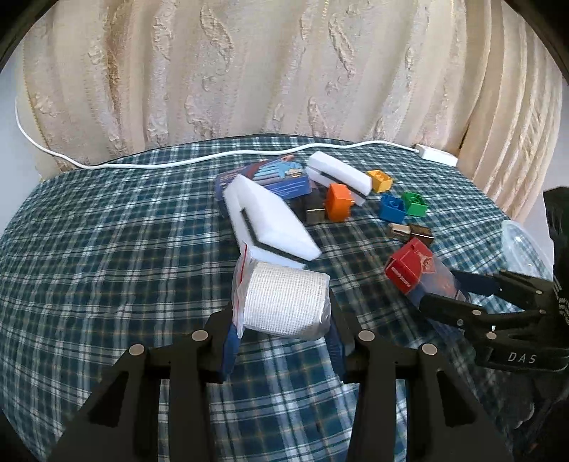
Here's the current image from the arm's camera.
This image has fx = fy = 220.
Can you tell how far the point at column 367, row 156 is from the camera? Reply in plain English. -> It's roughly 40.3 centimeters from the lens.
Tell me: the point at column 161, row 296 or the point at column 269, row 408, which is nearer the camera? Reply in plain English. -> The point at column 269, row 408.
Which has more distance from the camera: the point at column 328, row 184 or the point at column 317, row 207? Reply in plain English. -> The point at column 328, row 184 is farther.
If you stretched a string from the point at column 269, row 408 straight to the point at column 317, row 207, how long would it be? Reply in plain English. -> roughly 18.6 centimeters
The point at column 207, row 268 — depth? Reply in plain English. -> The camera is 17.8 centimeters from the point at column 207, row 268.
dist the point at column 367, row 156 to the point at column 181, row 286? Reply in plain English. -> Best guess: 41.0 centimeters.
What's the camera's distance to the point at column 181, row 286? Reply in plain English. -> About 16.2 centimeters.
